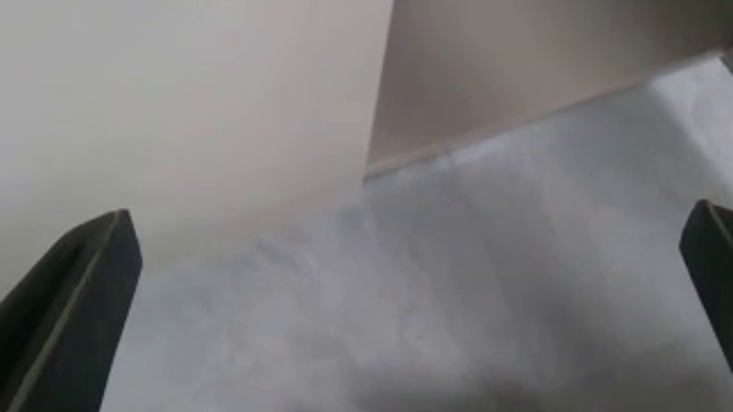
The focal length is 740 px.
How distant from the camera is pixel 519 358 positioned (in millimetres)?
725

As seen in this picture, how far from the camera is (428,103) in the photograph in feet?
2.33

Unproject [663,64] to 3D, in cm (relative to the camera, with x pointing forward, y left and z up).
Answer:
(73.8, -29.3, 13.8)

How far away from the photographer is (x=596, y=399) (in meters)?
0.72

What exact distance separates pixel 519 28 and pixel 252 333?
39.6cm

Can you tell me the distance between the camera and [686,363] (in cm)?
74.0

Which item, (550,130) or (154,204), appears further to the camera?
(550,130)

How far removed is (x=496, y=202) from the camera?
77.1 centimetres

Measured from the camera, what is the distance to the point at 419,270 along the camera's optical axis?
74.2 cm

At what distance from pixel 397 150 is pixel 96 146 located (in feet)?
1.14

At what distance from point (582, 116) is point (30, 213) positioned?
0.58 m

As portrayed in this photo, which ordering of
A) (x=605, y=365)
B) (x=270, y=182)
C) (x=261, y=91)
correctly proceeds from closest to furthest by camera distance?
(x=261, y=91)
(x=270, y=182)
(x=605, y=365)

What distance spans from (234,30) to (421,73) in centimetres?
39.2

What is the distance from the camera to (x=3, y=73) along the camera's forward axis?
0.30 m

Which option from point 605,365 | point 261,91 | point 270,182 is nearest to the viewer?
point 261,91

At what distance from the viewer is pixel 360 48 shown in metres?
0.41

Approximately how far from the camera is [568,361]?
0.73m

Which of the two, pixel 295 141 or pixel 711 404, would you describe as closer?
pixel 295 141

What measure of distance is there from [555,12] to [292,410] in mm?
467

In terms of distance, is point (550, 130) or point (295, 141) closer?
point (295, 141)

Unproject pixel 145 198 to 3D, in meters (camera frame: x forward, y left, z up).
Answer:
(0.493, 0.147, 0.005)

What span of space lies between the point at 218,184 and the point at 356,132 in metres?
0.10

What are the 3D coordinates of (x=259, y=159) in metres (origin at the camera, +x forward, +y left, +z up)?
(0.506, 0.073, 0.031)
